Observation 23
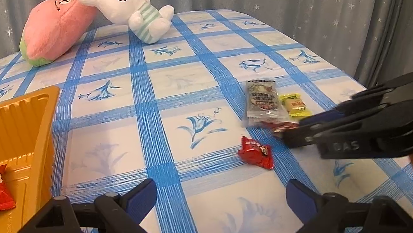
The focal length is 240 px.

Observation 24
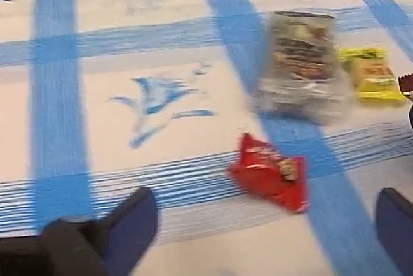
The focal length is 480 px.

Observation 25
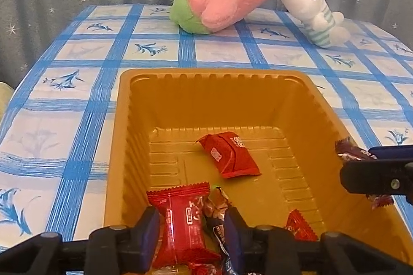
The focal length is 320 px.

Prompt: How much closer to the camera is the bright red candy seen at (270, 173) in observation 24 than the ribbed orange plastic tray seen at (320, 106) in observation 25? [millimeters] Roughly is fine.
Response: 106 millimeters

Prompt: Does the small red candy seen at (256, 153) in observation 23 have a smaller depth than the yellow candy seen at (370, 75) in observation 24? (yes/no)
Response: yes

